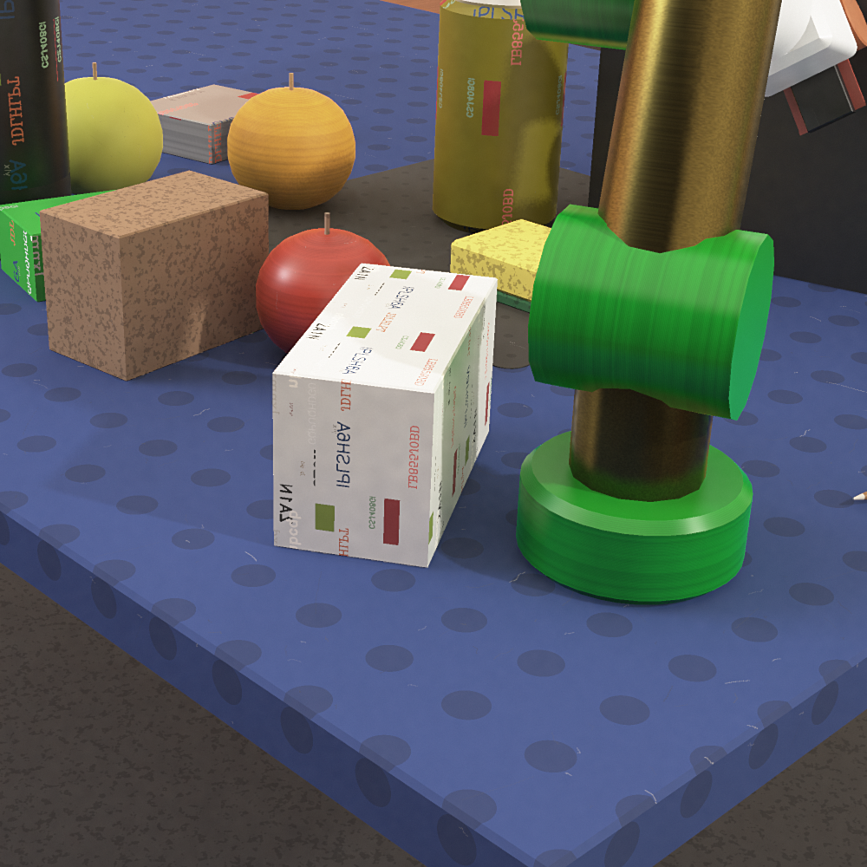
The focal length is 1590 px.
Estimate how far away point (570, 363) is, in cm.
56.0
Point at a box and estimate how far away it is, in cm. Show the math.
Location: (153, 271)
Edge pixels: (46, 305), (268, 246)
Size in the image = √((268 - 46)² + (305 - 246)²) = 230 px
True size ≈ 11.2 cm
Depth = focal length × true size / size in the image = 1590 × 11.2 / 230 = 77.4 cm
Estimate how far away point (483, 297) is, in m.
0.653
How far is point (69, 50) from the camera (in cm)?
137.1
